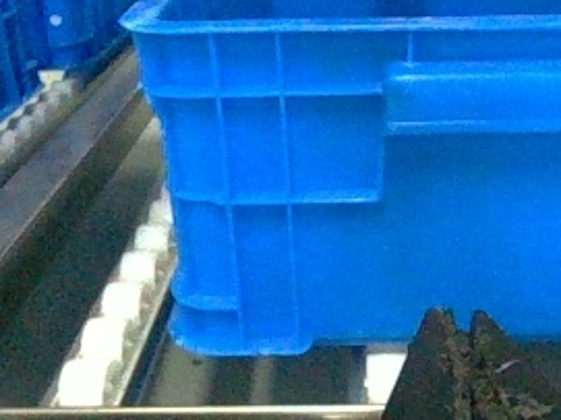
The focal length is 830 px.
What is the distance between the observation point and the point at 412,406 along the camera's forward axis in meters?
0.08

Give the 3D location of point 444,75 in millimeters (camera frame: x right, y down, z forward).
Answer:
(66, -54, 327)

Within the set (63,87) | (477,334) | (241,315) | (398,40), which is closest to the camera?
(477,334)

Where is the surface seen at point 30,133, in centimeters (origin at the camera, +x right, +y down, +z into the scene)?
(-22.2, -6.9, 75.8)

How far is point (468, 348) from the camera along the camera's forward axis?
0.298ft

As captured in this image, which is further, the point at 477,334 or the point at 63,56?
the point at 63,56

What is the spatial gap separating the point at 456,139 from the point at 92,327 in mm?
223

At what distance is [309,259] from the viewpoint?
0.39 metres

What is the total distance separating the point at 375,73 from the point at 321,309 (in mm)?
122

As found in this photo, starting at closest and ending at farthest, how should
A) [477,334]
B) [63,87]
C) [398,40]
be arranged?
[477,334]
[398,40]
[63,87]

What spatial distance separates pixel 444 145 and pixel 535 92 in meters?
0.05

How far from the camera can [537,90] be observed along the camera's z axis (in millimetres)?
325

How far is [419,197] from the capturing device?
1.205ft

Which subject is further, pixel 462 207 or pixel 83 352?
pixel 83 352

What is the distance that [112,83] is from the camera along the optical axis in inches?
31.92

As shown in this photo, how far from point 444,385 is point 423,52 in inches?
10.55

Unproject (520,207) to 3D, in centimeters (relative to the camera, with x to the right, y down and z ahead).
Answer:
(10.8, -0.1, 36.6)

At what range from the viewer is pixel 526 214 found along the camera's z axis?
14.46 inches

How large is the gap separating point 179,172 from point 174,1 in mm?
88

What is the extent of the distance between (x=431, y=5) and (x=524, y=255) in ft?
1.39

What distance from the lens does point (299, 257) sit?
0.39 meters

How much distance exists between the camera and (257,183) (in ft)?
1.23
